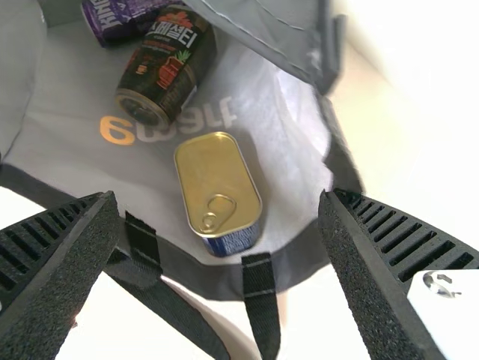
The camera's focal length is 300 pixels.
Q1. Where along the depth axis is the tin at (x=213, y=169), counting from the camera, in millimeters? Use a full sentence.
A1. The estimated depth of the tin at (x=213, y=169) from the camera is 242 millimeters.

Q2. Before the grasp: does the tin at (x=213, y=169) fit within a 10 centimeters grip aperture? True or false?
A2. True.

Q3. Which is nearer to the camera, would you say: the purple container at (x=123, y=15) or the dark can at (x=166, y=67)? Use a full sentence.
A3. Of the purple container at (x=123, y=15) and the dark can at (x=166, y=67), nearest the camera position is the dark can.

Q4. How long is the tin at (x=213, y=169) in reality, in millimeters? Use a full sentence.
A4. Based on the photo, the length of the tin at (x=213, y=169) is estimated at 107 millimeters.

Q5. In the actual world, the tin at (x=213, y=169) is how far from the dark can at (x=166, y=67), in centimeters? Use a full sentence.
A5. In the real scene, the tin at (x=213, y=169) and the dark can at (x=166, y=67) are separated by 12.1 centimeters, point to point.

